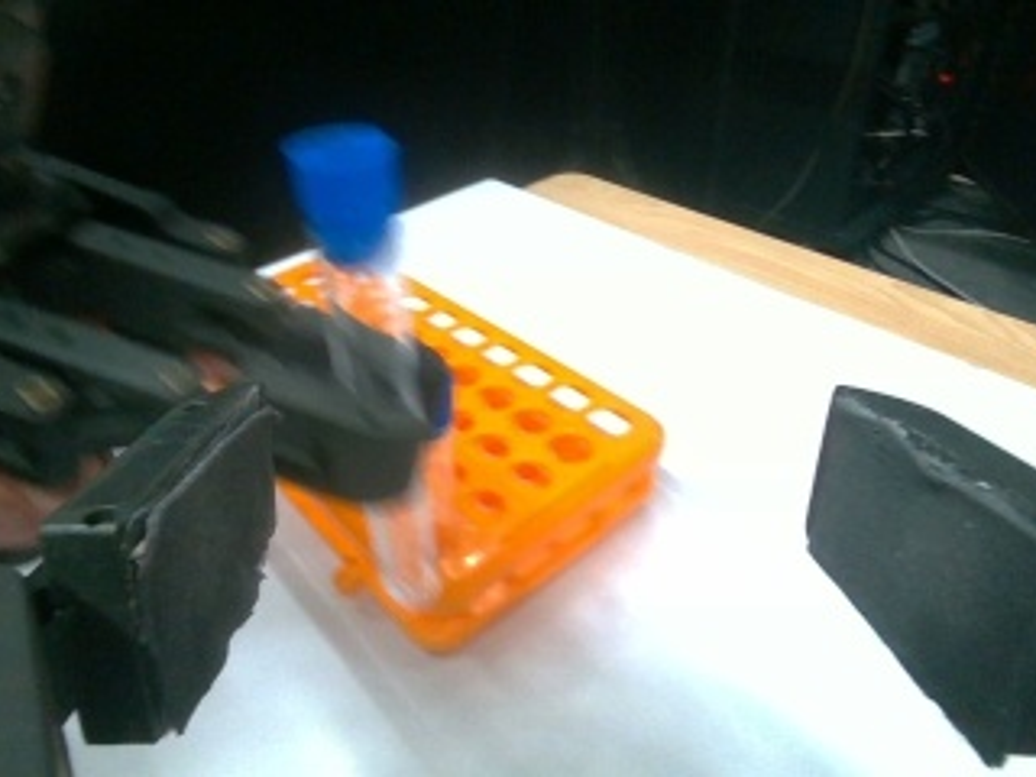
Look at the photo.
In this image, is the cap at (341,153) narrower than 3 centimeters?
Yes.
